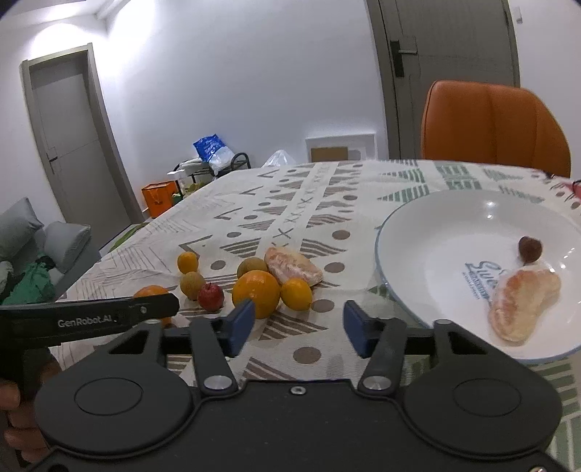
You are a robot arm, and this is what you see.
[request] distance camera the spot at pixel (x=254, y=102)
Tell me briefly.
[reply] 6 feet.
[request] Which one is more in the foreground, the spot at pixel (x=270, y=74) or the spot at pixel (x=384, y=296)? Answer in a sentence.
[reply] It's the spot at pixel (x=384, y=296).
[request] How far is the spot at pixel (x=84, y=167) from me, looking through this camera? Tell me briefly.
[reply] Roughly 6 feet from the viewpoint.
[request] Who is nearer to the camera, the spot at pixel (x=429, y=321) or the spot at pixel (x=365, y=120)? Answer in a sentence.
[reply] The spot at pixel (x=429, y=321) sits closer.
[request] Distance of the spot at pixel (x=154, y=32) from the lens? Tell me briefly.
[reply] Approximately 5 feet.
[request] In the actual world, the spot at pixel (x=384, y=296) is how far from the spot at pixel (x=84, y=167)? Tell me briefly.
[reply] Looks like 9 feet.
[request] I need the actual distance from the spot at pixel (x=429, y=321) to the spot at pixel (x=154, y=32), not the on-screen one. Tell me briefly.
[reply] About 9 feet, straight-line.
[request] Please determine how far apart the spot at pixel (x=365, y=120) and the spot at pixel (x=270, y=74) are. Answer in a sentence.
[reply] My estimate is 2 feet.
